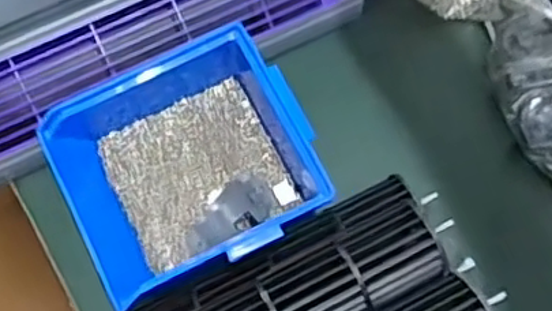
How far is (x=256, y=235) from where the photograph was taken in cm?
39.8

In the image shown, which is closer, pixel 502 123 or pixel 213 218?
pixel 213 218

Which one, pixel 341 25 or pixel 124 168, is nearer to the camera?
pixel 124 168

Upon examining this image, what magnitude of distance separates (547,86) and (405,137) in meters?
0.092

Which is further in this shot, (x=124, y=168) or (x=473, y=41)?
(x=473, y=41)

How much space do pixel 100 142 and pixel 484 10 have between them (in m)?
0.257

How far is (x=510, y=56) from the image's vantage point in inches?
18.59

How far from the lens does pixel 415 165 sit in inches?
19.46

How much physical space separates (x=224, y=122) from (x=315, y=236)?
94 mm

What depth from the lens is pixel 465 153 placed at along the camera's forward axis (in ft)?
1.598

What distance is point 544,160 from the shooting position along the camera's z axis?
1.540ft

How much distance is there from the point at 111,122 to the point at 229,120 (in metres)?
0.071

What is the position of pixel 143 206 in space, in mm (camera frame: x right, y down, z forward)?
(-77, 30, 451)

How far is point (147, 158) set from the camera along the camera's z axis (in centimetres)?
45.8

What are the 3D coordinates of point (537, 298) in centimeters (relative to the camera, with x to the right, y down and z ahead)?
(15.6, 8.5, 46.3)

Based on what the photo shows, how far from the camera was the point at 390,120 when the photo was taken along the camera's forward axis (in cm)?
50.2

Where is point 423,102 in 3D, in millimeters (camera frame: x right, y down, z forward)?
(95, -34, 499)

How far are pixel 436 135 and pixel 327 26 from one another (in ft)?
0.324

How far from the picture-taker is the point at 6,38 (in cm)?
43.1

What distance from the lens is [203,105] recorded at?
472 mm

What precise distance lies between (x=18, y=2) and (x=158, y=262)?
6.44 inches
